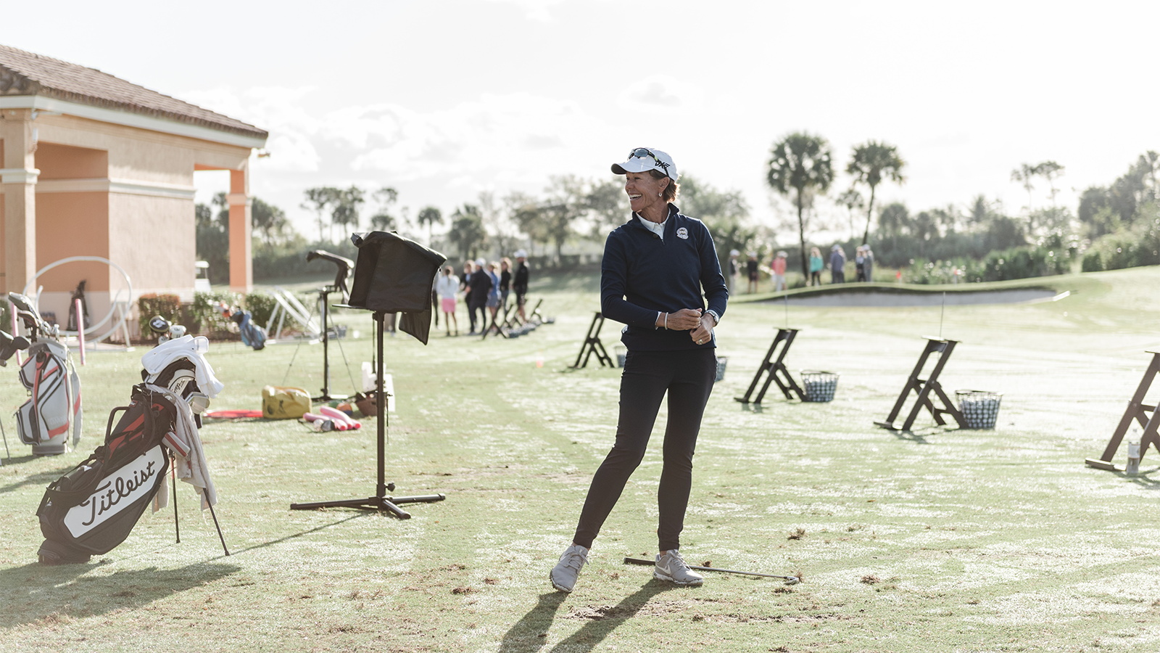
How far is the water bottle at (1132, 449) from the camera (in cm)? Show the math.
Endpoints: (1133, 428), (1131, 475)
True span ≈ 35.6 cm
Span in pixels = √((1133 − 1131)² + (475 − 428)²) = 47 px
Focal length ≈ 1010 px
Distance = focal length × true span ÷ span in pixels = 1010 × 35.6 ÷ 47 = 765.0 cm
